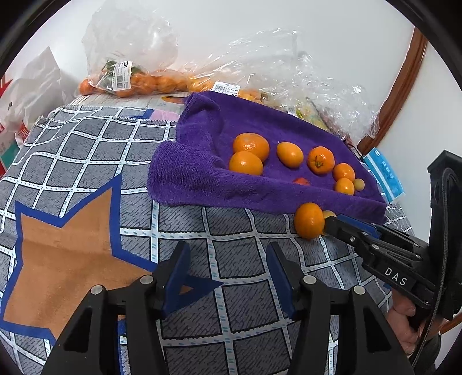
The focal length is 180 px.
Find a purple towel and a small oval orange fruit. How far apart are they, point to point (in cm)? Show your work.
Purple towel: at (188, 170), depth ≈ 12.3 cm
Small oval orange fruit: at (242, 161), depth ≈ 16.5 cm
Difference across the image ≈ 4.5 cm
Depth difference = 16.5 - 12.3 = 4.2 cm
Total distance = sqrt(difference across the image^2 + depth difference^2) = sqrt(4.5^2 + 4.2^2) = 6.2 cm
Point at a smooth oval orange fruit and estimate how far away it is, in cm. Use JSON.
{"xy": [308, 219], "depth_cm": 15.7}
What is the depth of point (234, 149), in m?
0.196
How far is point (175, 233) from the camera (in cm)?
12.3
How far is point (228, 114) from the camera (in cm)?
27.0
